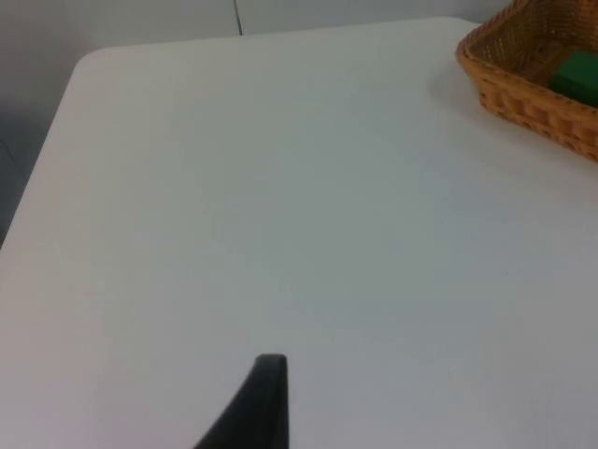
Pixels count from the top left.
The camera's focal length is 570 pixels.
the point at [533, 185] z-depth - 538 mm
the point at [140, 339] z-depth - 464 mm
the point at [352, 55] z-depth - 701 mm
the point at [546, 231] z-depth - 501 mm
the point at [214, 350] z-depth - 452 mm
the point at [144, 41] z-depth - 749 mm
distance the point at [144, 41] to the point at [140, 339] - 445 mm
